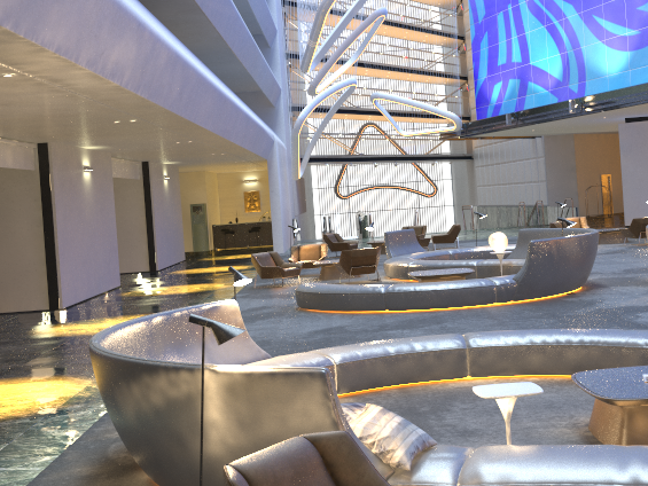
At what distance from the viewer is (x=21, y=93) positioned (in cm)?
1265

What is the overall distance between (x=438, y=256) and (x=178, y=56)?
10698 millimetres

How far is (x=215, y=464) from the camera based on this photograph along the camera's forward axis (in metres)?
5.94

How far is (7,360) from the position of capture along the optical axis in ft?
46.1

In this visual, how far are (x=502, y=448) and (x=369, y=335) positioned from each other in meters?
8.07

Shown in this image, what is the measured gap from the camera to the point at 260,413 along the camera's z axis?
5.60m

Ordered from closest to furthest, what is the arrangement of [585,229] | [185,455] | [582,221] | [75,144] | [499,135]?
[185,455], [585,229], [75,144], [582,221], [499,135]

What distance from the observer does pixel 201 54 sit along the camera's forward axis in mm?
32186

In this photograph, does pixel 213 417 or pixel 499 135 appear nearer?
pixel 213 417

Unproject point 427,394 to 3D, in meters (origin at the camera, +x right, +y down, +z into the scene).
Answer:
(0.96, 1.40, 9.44)

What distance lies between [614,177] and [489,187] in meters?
9.70

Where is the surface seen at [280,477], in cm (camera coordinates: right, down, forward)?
(-19, 104, 455)

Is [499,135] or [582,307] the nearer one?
[582,307]

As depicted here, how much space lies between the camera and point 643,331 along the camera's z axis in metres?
9.43

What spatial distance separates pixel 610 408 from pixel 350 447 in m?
3.02

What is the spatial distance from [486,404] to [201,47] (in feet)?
77.8

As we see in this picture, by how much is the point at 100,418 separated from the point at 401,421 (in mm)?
4606

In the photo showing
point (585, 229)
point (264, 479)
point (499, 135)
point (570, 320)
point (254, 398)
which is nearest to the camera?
point (264, 479)

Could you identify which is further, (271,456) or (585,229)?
(585,229)

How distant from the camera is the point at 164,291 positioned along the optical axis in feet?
78.0

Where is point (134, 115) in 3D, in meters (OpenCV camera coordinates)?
(-3.07, -2.08, 16.51)

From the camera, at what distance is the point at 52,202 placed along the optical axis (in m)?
21.0

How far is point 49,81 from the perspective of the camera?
11.8 meters
